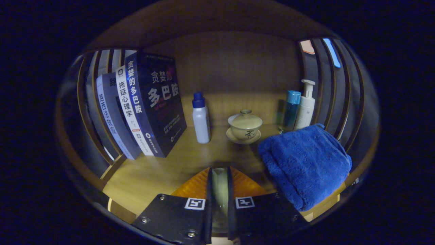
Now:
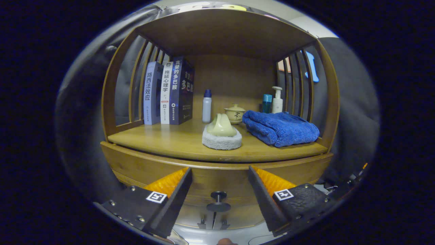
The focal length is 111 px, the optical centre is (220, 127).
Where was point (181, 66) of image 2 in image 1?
[137, 70]
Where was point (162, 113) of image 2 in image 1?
[140, 144]
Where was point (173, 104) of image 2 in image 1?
[147, 135]
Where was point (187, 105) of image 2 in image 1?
[172, 120]
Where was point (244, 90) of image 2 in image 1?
[256, 82]
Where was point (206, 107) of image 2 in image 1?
[200, 124]
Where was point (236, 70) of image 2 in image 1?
[239, 51]
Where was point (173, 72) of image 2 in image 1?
[128, 83]
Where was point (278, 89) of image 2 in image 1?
[310, 83]
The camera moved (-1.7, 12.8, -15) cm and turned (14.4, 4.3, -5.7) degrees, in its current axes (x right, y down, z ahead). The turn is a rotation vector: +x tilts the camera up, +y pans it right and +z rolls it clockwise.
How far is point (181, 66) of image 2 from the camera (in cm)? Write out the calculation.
In image 1: (137, 70)
Lens distortion: too large to triangulate
Depth by eye ≈ 29.1 cm
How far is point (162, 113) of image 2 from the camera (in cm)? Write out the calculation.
In image 1: (140, 144)
Lens distortion: too large to triangulate
Depth by eye ≈ 32.8 cm
